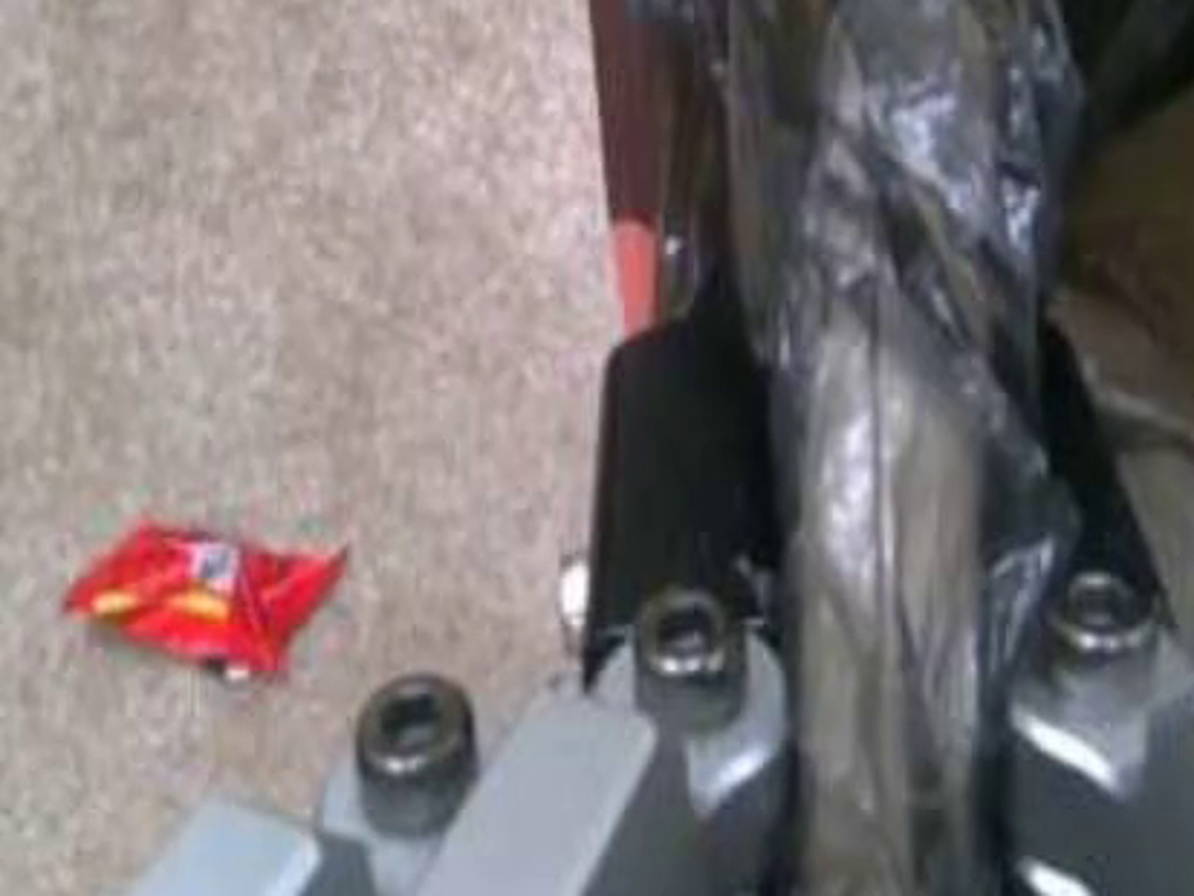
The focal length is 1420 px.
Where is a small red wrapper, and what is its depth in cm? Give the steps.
Location: (206, 591)
Endpoints: (76, 581), (310, 617)
Apparent size = √((310 − 76)² + (617 − 581)²) = 237 px
True size ≈ 7.0 cm
Depth = focal length × true size ÷ apparent size = 1420 × 7.0 ÷ 237 = 41.9 cm
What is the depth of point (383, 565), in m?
0.468
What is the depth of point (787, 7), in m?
0.123
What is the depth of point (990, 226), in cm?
11.3
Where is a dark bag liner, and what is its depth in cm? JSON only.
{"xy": [886, 345], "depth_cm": 11.0}
